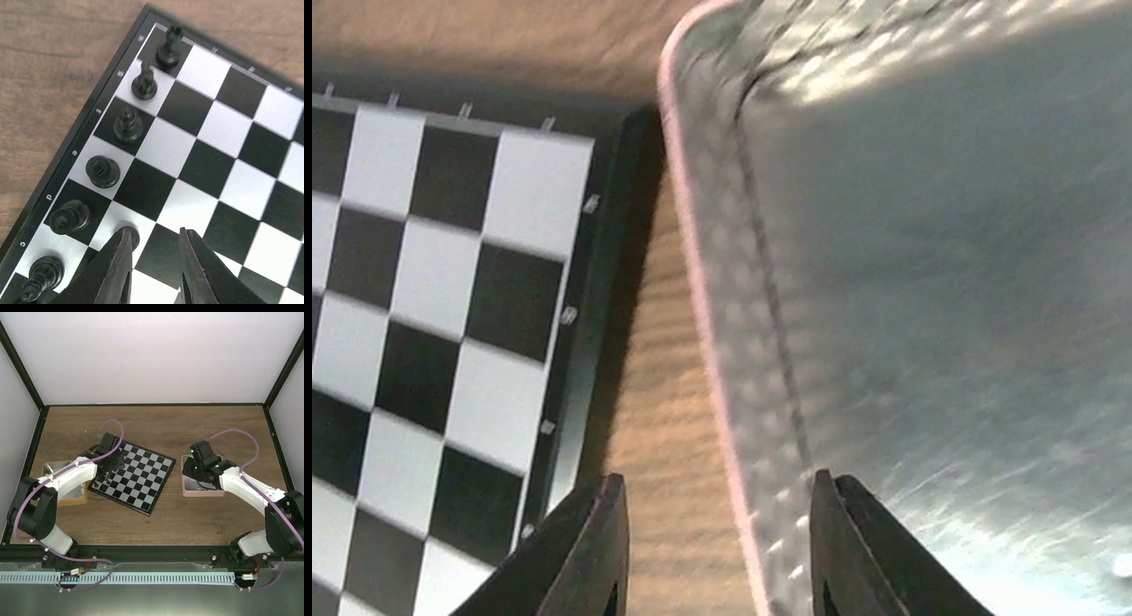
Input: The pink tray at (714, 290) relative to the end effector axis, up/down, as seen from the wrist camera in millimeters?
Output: 8 millimetres up
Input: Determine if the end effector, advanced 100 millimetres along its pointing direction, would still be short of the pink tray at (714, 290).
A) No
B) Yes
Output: A
